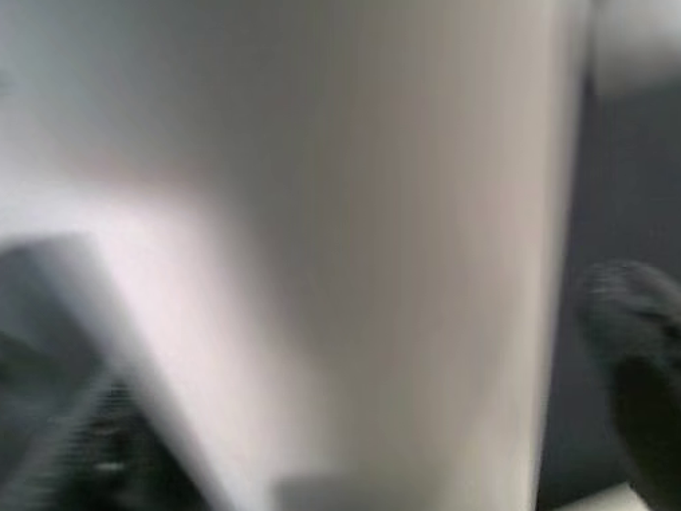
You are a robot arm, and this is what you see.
Operator: distance camera the spot at (136,31)
Reply in plain English.
Robot: Looking through the camera, the spot at (136,31) is about 4.8 cm away.
Operator: depth from camera for the spot at (626,448)
Reply in plain English.
Robot: The depth of the spot at (626,448) is 7.8 cm.
Operator: What distance separates the spot at (418,282) from the spot at (461,228)? Reply in plain English.
Robot: The vector from the spot at (418,282) to the spot at (461,228) has a length of 1.0 cm.
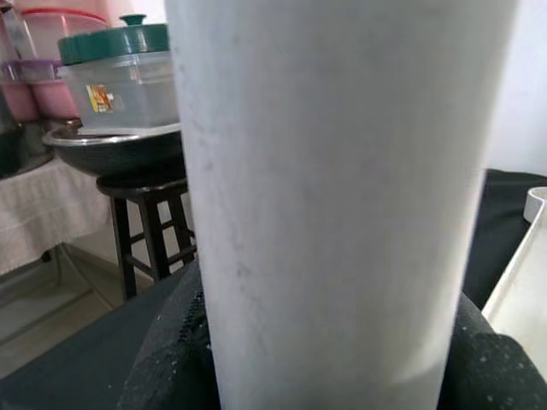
Operator: distance camera the spot at (65,389)
Reply in plain English.
Robot: Looking through the camera, the spot at (65,389) is about 22.4 cm away.
Operator: depth from camera for the spot at (39,228)
Reply in plain English.
Robot: The depth of the spot at (39,228) is 92.3 cm.
Operator: What distance separates the spot at (39,228) from the spot at (65,389)? Reply in plain English.
Robot: The vector from the spot at (39,228) to the spot at (65,389) has a length of 85.9 cm.
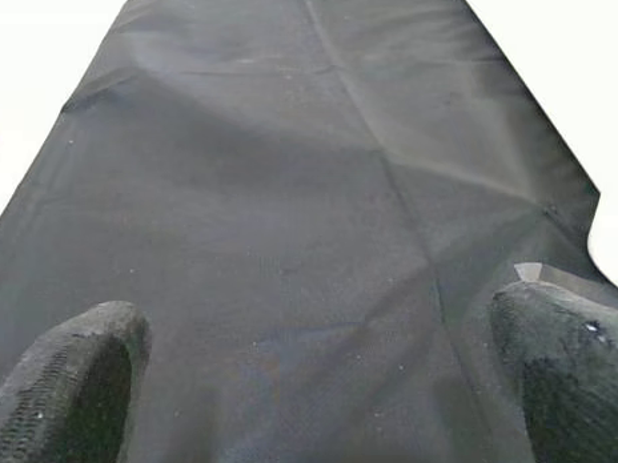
Operator: distance camera the spot at (188,418)
Reply in plain English.
Robot: Looking through the camera, the spot at (188,418) is about 19.9 cm away.
Operator: depth from camera for the spot at (208,268)
Reply in plain English.
Robot: The depth of the spot at (208,268) is 25.1 cm.
Operator: What distance separates the spot at (461,68) from the spot at (374,273)? Reply in plain English.
Robot: The vector from the spot at (461,68) to the spot at (374,273) has a length of 19.6 cm.
